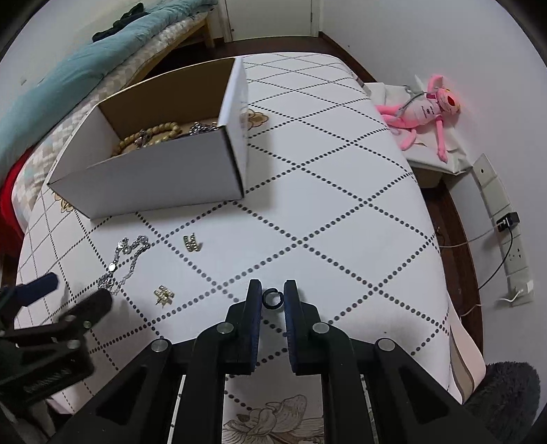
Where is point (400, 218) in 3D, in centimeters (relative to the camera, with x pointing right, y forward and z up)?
(10.2, 15.1, 0.4)

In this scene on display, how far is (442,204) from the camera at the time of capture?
0.617m

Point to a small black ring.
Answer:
[272,297]

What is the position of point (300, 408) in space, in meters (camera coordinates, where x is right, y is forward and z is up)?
(0.018, 0.098, -0.118)

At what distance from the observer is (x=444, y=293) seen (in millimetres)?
122

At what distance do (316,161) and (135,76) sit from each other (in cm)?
78.9

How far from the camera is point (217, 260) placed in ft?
0.479

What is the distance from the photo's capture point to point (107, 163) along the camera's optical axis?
0.352 feet

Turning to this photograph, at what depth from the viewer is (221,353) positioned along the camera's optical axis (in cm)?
6.5

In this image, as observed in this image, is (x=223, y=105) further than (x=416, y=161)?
No

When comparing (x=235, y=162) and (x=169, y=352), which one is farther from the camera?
(x=235, y=162)

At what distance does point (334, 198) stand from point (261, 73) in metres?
0.243

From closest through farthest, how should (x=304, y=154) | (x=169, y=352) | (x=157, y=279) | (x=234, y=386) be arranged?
(x=169, y=352) → (x=234, y=386) → (x=157, y=279) → (x=304, y=154)

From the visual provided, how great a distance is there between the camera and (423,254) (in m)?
0.136

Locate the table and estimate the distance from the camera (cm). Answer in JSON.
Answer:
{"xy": [343, 211], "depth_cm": 15.8}

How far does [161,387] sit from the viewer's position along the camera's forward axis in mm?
45

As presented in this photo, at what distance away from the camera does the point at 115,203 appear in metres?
0.152

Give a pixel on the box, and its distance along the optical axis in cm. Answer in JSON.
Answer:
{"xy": [152, 176], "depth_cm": 12.9}

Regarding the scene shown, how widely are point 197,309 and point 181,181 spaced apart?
8.9 cm

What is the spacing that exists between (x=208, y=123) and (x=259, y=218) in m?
0.132
